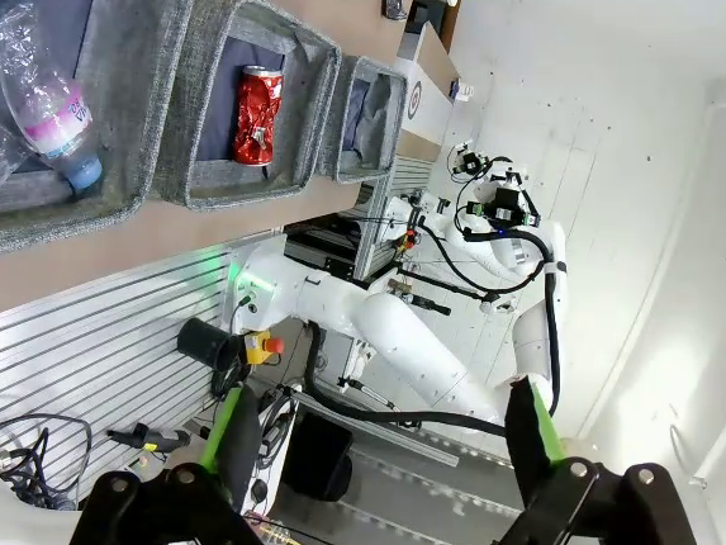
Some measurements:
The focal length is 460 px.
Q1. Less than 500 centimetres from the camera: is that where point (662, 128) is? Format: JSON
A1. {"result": true}

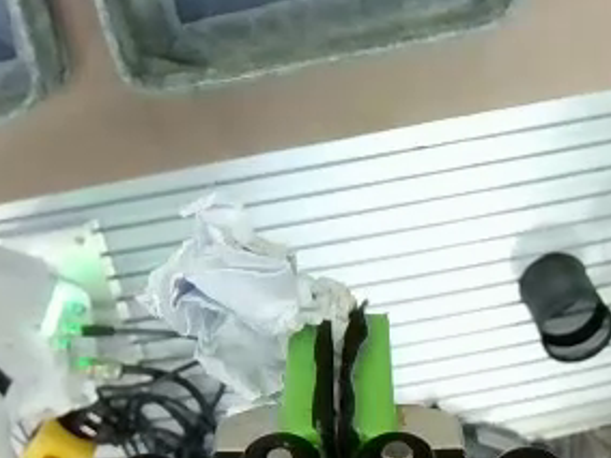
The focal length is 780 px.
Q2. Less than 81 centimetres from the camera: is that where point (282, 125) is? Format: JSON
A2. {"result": true}

